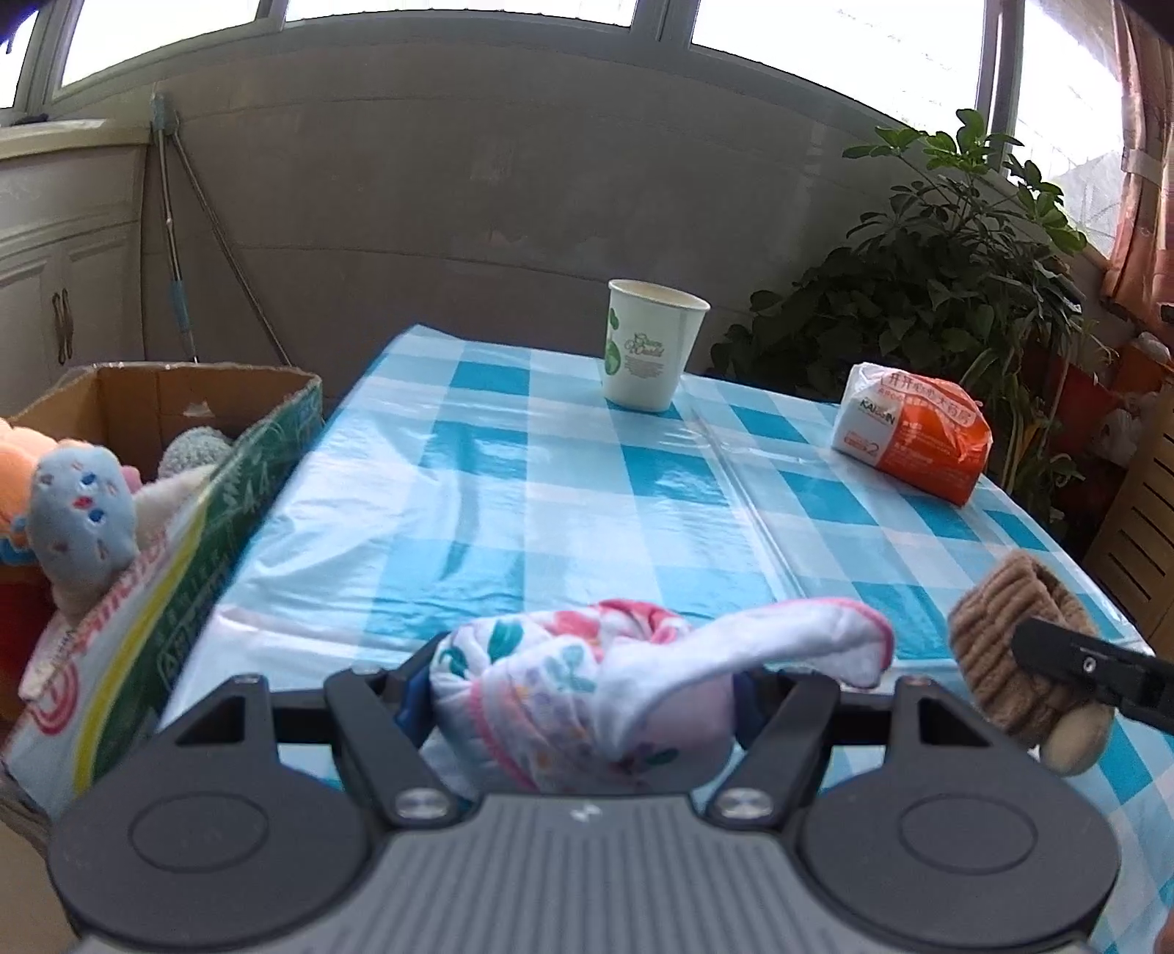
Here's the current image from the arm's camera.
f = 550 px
To grasp the paper cup, the gripper must open about 5.8 cm.
Seen from the camera, the paper cup lies at a depth of 34.6 cm.
The camera is separated from the blue checked cloth by 25.6 cm.
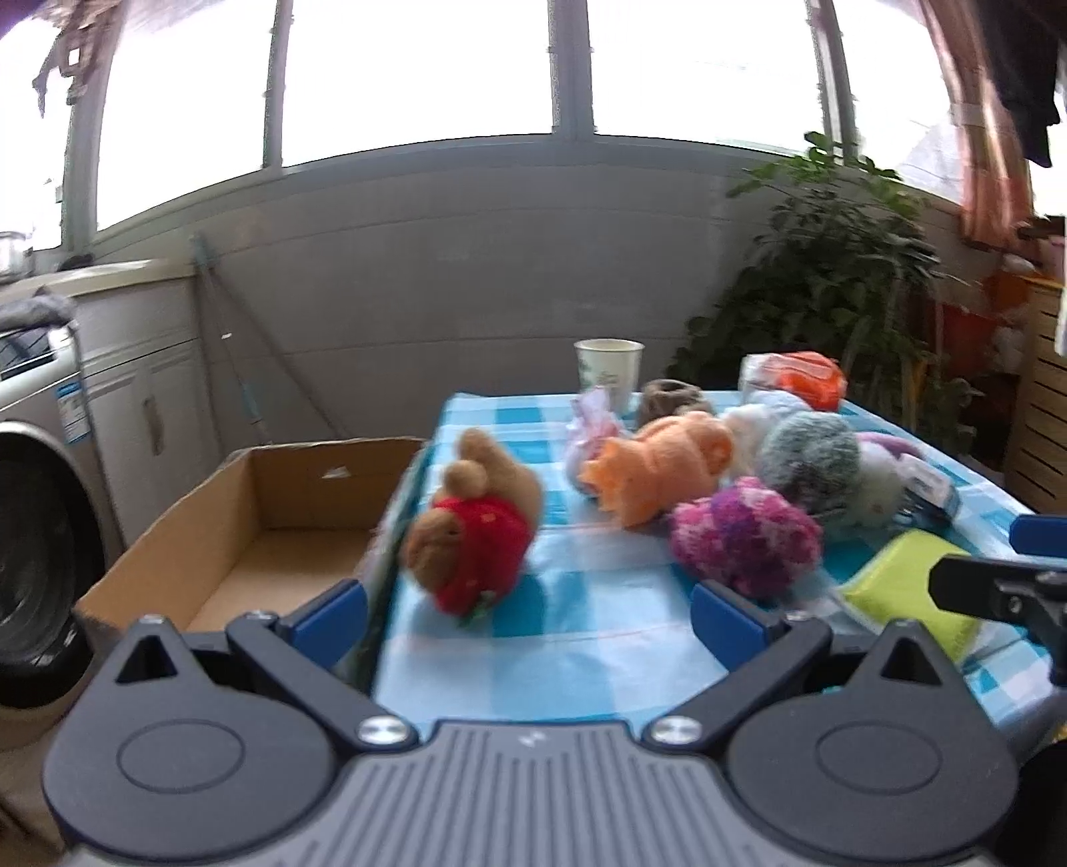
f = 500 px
To grasp the brown soft toy @ (465, 549), the gripper must open about 5.5 cm.
Seen from the camera, the cardboard box lies at a depth of 51.7 cm.
The camera is separated from the brown soft toy @ (465, 549) by 24.6 cm.
